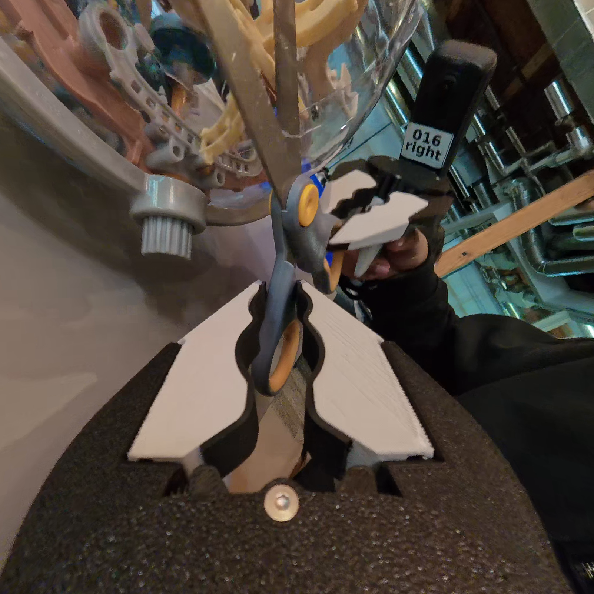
Input: what depth is the wooden beam at pixel (544, 203) at
(in feet) No need to be exact. Answer in JSON.
Output: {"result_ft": 9}
Input: Tell me how far into the scene the surface at (563, 172) sits, measured from the camera. (in feet) No need to be exact. Answer in JSON.
Output: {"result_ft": 11}
Input: Which is further off, the surface at (565, 252) or the ribbed knob at pixel (166, 226)? Answer in JSON.
Output: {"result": "surface at (565, 252)"}
